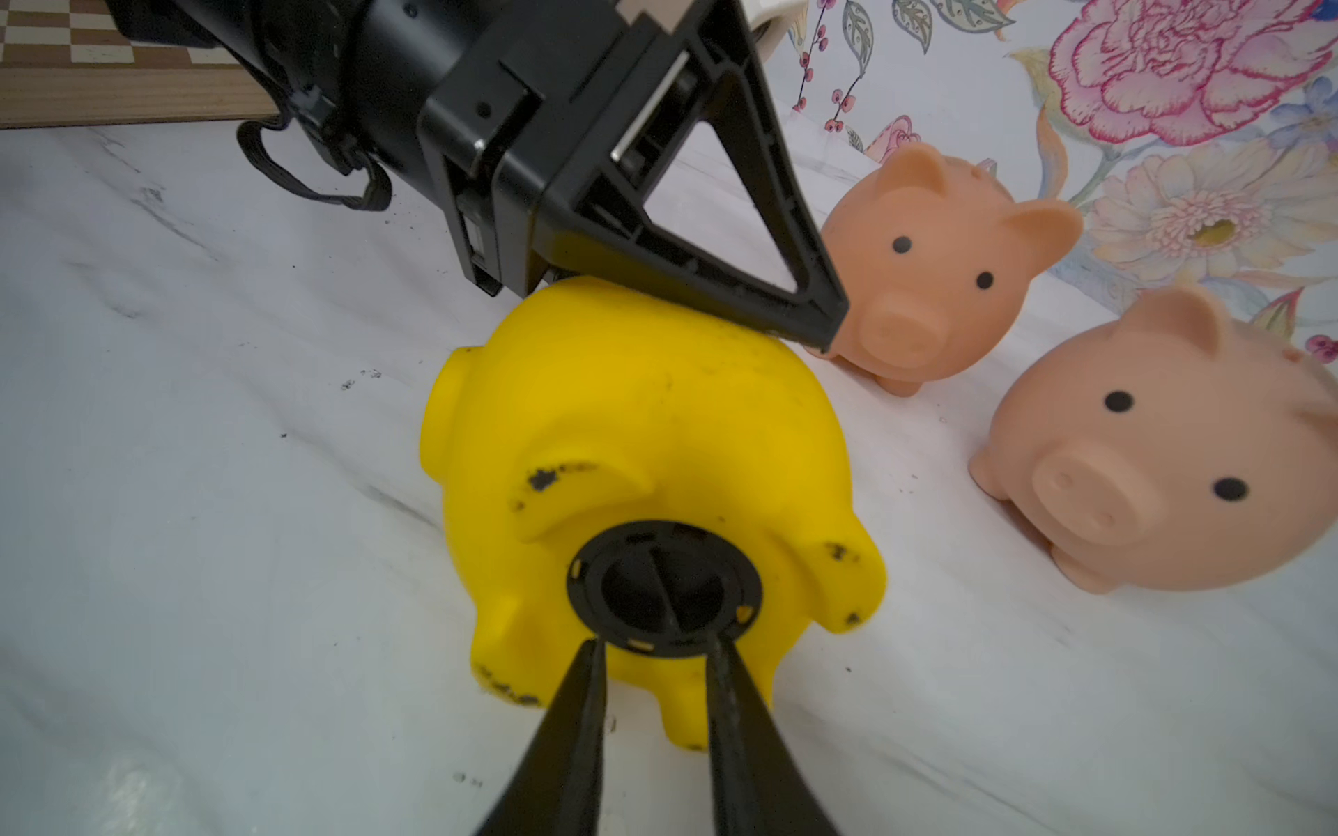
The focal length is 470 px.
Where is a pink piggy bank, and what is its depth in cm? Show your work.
Position in the image: (941, 251)
Edges: (841, 200), (1008, 328)
Apparent span = √((1008 - 841)² + (328 - 200)²) = 210 px
True span ≈ 9.6 cm
Distance from the camera = focal length × true span / apparent span = 470 × 9.6 / 210 = 21.5 cm
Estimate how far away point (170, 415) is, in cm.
17.5
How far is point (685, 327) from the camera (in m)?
0.104
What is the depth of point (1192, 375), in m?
0.165
